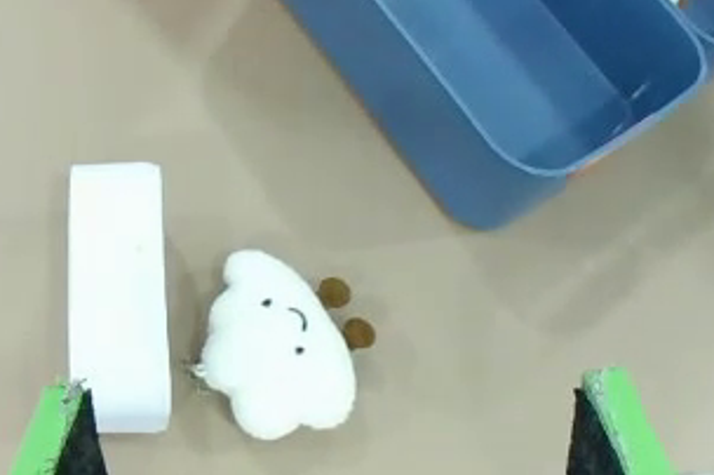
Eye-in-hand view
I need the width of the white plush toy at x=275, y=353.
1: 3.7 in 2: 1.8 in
1
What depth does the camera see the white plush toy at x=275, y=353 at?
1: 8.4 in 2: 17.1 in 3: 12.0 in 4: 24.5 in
2
